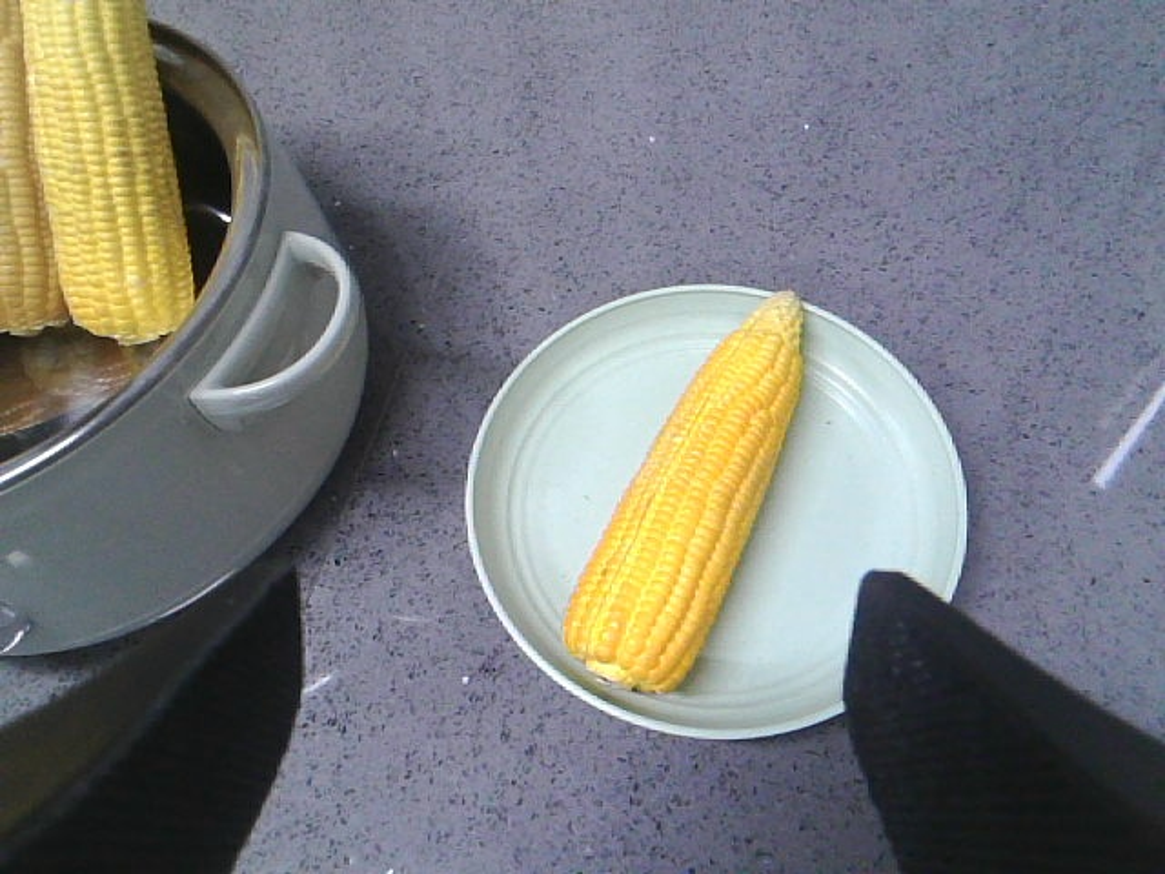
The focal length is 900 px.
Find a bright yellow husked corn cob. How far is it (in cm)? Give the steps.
Pixel: (658, 574)
Opposite edges: (646, 458), (757, 514)
Size in pixels = √((757 - 646)² + (514 - 458)²) = 124 px
Actual size ≈ 4.8 cm
Distance = focal length × actual size / size in pixels = 900 × 4.8 / 124 = 34.8 cm
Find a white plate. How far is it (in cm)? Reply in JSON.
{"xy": [867, 492], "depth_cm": 37.4}
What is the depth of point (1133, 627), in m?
0.352
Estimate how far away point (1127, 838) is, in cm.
6.6
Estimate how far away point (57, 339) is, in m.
0.395
